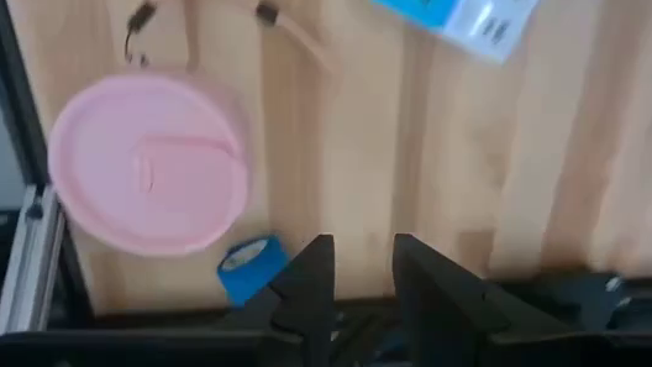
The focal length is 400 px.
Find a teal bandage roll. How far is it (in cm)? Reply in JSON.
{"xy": [253, 263], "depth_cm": 28.0}
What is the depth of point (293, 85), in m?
0.265
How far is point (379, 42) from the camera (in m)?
0.259
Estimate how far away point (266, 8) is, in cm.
24.3
